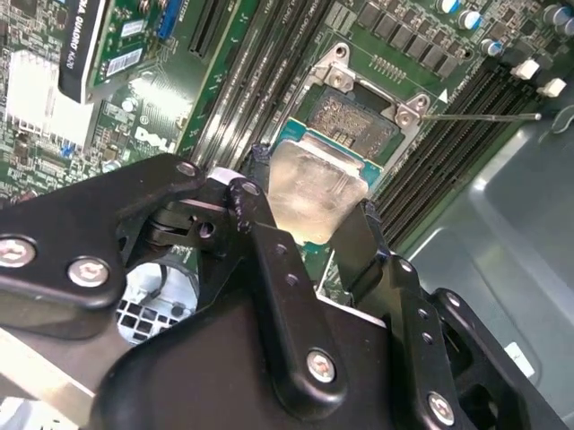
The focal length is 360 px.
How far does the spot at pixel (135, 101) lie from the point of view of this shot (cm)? 20.5 centimetres
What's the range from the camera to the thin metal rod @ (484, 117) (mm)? 206 millimetres
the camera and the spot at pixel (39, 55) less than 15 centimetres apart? no
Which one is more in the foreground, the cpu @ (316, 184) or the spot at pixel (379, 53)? the cpu @ (316, 184)
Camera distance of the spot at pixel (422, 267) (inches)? 9.7 inches
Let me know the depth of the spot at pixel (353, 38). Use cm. 18.6 centimetres
